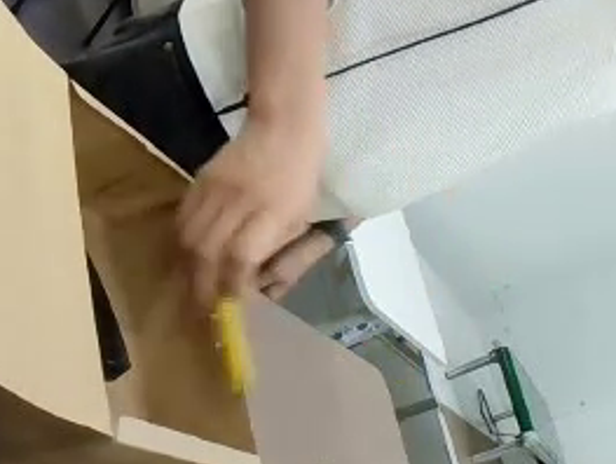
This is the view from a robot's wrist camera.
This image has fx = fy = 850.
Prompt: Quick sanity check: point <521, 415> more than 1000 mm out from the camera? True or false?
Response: true

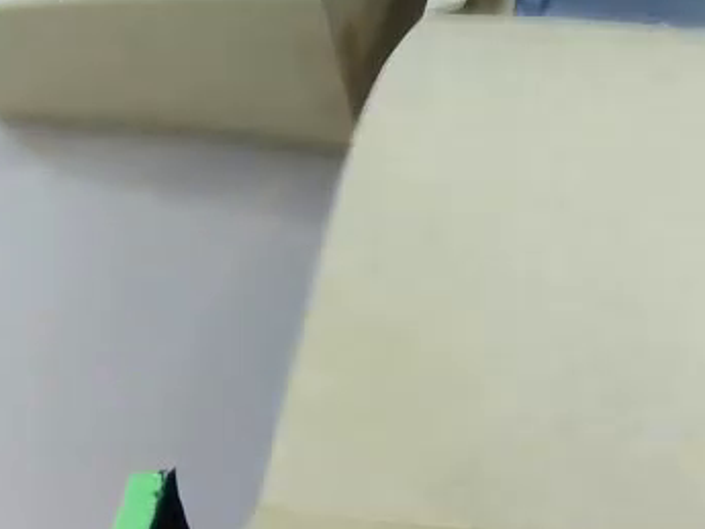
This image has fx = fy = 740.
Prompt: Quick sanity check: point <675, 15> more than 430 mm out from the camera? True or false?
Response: false

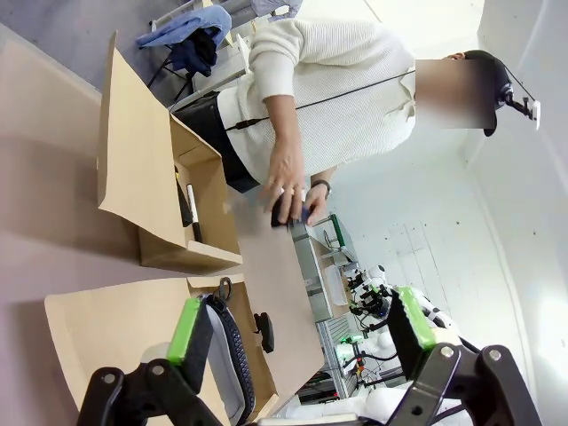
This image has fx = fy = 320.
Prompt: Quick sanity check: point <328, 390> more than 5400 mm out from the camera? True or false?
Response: false

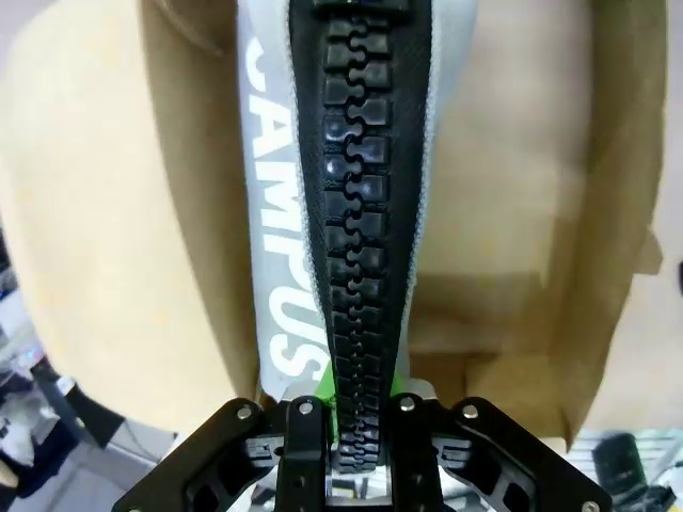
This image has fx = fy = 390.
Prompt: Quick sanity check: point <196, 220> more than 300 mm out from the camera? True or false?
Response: false

